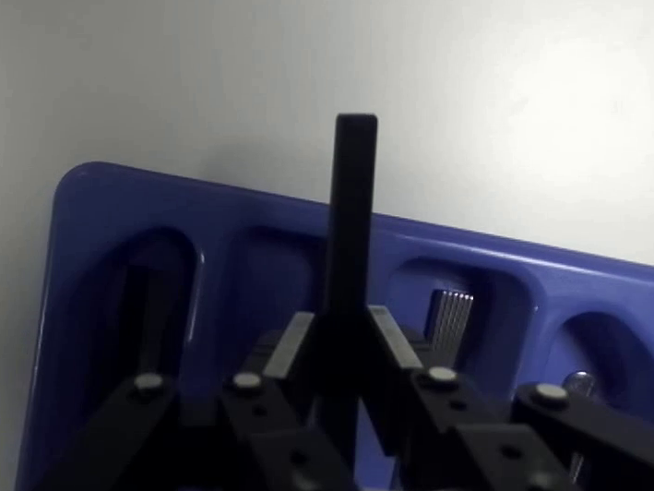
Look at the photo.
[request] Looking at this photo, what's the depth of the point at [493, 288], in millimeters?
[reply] 300 mm, roughly.
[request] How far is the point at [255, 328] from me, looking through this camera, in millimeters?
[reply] Depth: 314 mm.
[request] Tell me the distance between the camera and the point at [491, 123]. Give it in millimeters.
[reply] Approximately 320 mm.
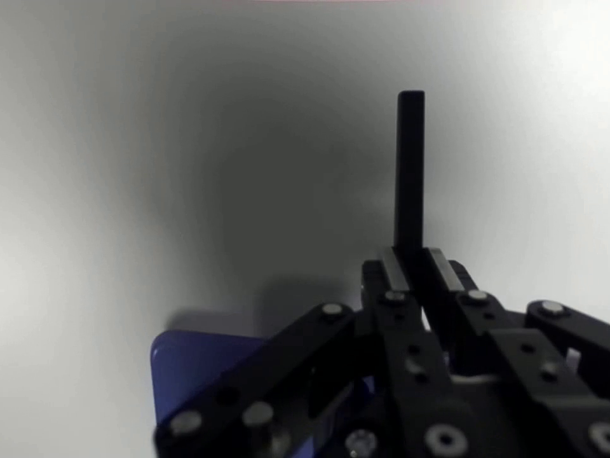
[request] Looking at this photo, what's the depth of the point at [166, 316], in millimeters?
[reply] 330 mm, roughly.
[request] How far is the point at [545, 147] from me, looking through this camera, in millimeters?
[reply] Depth: 247 mm.
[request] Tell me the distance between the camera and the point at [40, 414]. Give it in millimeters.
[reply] Approximately 379 mm.
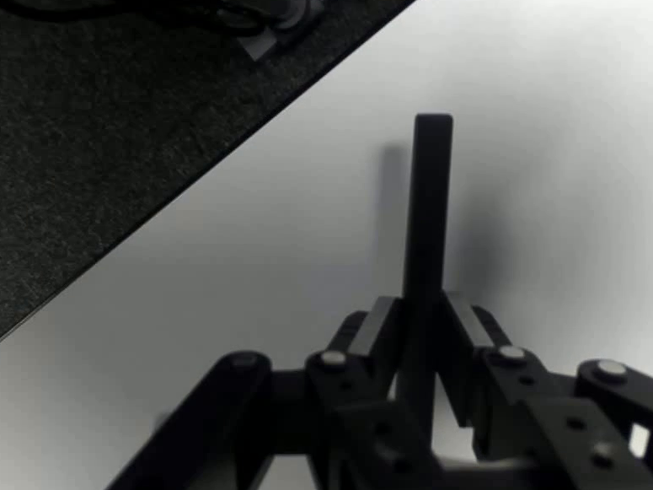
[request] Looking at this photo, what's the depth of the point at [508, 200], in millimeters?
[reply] 194 mm, roughly.
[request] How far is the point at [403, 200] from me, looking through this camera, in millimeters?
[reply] Depth: 199 mm.
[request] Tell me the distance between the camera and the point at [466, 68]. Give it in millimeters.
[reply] Approximately 185 mm.
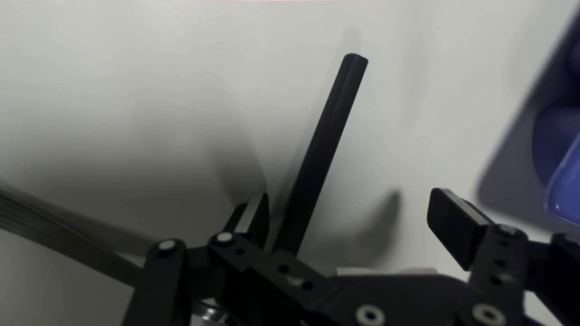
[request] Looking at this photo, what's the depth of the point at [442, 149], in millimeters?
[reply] 199 mm, roughly.
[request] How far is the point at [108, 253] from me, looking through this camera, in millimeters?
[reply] Depth: 148 mm.
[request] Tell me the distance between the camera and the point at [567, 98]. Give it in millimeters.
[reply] Approximately 212 mm.
